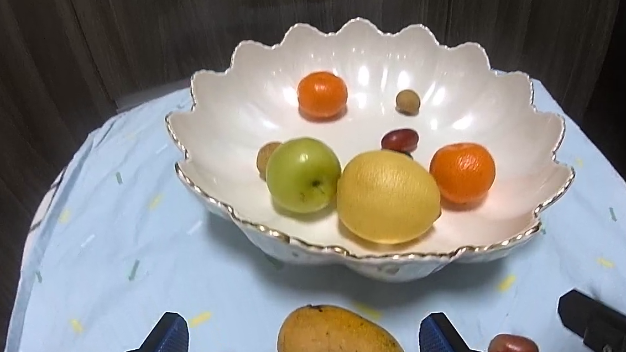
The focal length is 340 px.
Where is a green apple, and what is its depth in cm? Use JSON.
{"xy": [302, 171], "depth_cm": 19.9}
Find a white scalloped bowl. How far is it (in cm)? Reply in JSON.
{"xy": [244, 108], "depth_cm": 27.7}
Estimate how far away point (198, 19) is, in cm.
41.5
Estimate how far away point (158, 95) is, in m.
0.50
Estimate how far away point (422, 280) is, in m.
0.19
